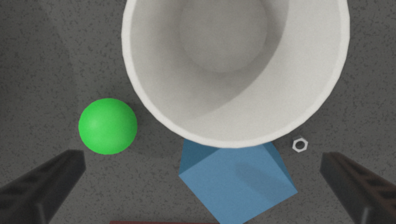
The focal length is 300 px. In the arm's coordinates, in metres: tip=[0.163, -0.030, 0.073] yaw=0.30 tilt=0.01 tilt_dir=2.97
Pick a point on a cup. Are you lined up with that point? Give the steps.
Cup: pixel (234, 64)
Where the gripper would land: (203, 117)
Offset right in the picture ~ 0.019 m
Offset up in the picture ~ 0.013 m
Picture right, in the arm's axes = (cos(yaw), sin(yaw)) = (cos(0.30), sin(0.30)) = (0.955, 0.296)
Picture up, in the arm's axes = (-sin(yaw), cos(yaw)) = (-0.296, 0.955)
Move = offset right * picture right + offset up * picture up = 0.019 * (0.955, 0.296) + 0.013 * (-0.296, 0.955) = (0.014, 0.018) m
New position = tip + move = (0.163, -0.030) + (0.014, 0.018) = (0.177, -0.012) m
Length of the move = sqrt(0.014**2 + 0.018**2) = 0.023 m
Lined up (within 0.02 m)? 0.023 >= 0.02, so no
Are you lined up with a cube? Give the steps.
Cube: pixel (236, 179)
Where the gripper would land: (203, 117)
Offset right in the picture ~ 0.018 m
Offset up in the picture ~ -0.042 m
Picture right, in the arm's axes = (cos(yaw), sin(yaw)) = (cos(0.30), sin(0.30)) = (0.955, 0.296)
Picture up, in the arm's axes = (-sin(yaw), cos(yaw)) = (-0.296, 0.955)
Move = offset right * picture right + offset up * picture up = 0.018 * (0.955, 0.296) + (-0.042) * (-0.296, 0.955) = (0.030, -0.035) m
New position = tip + move = (0.163, -0.030) + (0.030, -0.035) = (0.193, -0.065) m
Length of the move = sqrt(0.030**2 + (-0.035)**2) = 0.046 m
Lined up (within 0.02 m)? 0.046 >= 0.02, so no
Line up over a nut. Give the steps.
Nut: pixel (299, 147)
Where the gripper would land: (203, 117)
Offset right in the picture ~ 0.068 m
Offset up in the picture ~ -0.045 m
Picture right, in the arm's axes = (cos(yaw), sin(yaw)) = (cos(0.30), sin(0.30)) = (0.955, 0.296)
Picture up, in the arm's axes = (-sin(yaw), cos(yaw)) = (-0.296, 0.955)
Move = offset right * picture right + offset up * picture up = 0.068 * (0.955, 0.296) + (-0.045) * (-0.296, 0.955) = (0.078, -0.023) m
New position = tip + move = (0.163, -0.030) + (0.078, -0.023) = (0.241, -0.053) m
Length of the move = sqrt(0.078**2 + (-0.023)**2) = 0.081 m
Lined up before the move (within 0.02 m)? 0.081 >= 0.02, so no
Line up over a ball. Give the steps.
Ball: pixel (108, 126)
Where the gripper would land: (203, 117)
Offset right in the picture ~ -0.056 m
Offset up in the picture ~ -0.017 m
Picture right, in the arm's axes = (cos(yaw), sin(yaw)) = (cos(0.30), sin(0.30)) = (0.955, 0.296)
Picture up, in the arm's axes = (-sin(yaw), cos(yaw)) = (-0.296, 0.955)
Move = offset right * picture right + offset up * picture up = -0.056 * (0.955, 0.296) + (-0.017) * (-0.296, 0.955) = (-0.048, -0.033) m
New position = tip + move = (0.163, -0.030) + (-0.048, -0.033) = (0.115, -0.063) m
Length of the move = sqrt((-0.048)**2 + (-0.033)**2) = 0.058 m
Lined up before the move (within 0.02 m)? 0.058 >= 0.02, so no
